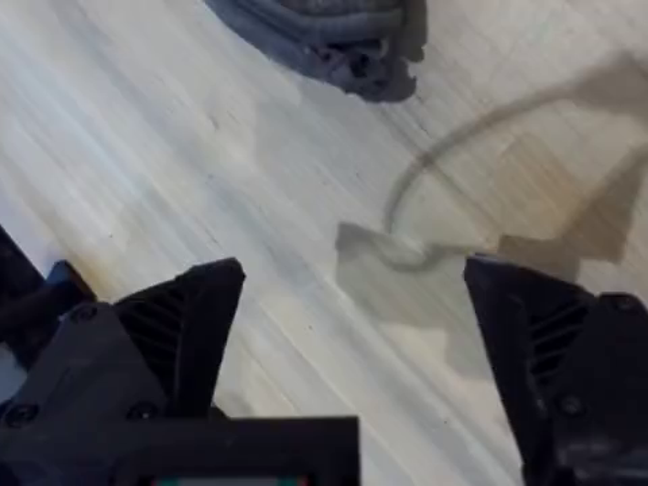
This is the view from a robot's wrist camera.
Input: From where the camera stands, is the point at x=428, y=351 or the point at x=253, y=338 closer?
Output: the point at x=428, y=351
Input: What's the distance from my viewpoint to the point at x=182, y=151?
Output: 31.4 cm
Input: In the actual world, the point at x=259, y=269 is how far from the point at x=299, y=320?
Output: 4.0 cm
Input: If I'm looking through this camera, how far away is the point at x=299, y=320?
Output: 31.1 cm
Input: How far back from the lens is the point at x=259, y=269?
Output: 31.3 cm
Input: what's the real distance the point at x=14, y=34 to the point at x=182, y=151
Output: 16.3 cm
